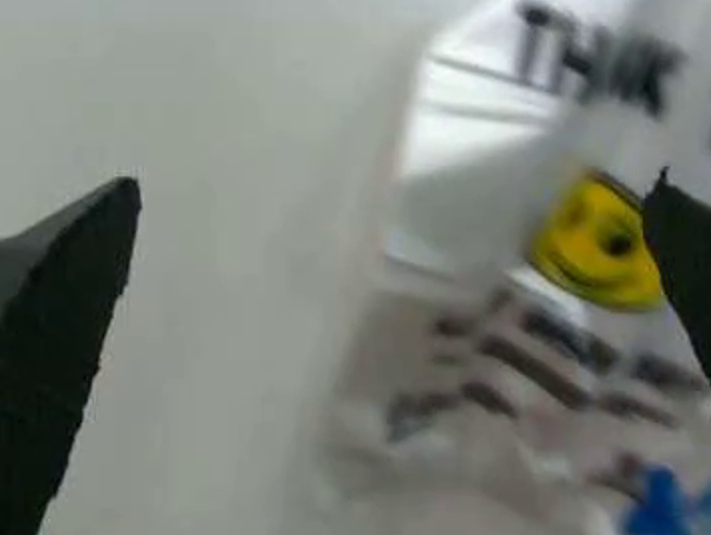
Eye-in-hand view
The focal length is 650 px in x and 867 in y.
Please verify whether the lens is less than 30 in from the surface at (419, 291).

Yes.

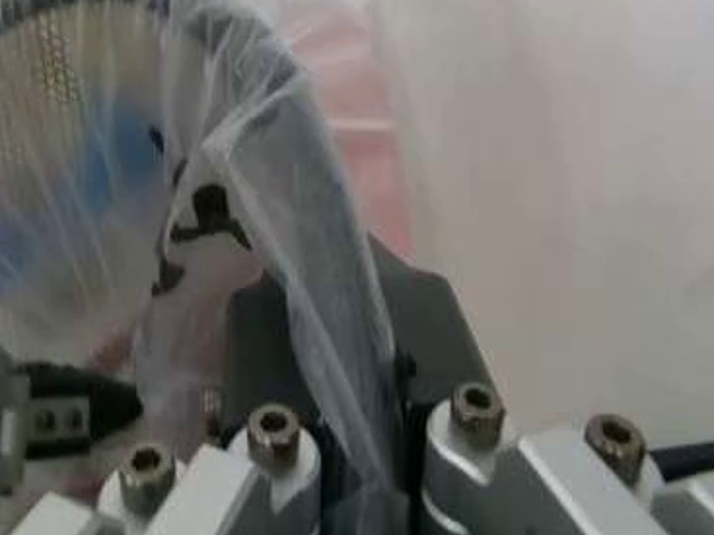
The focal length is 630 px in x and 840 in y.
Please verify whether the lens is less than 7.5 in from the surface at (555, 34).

No.

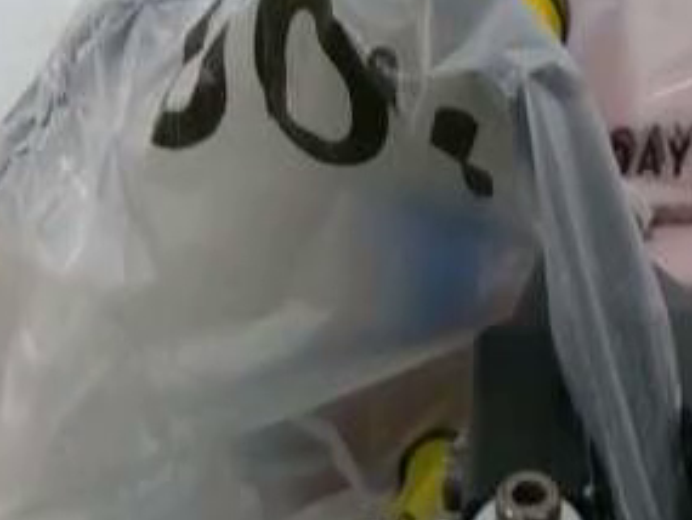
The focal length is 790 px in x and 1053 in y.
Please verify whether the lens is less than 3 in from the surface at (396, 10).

No.

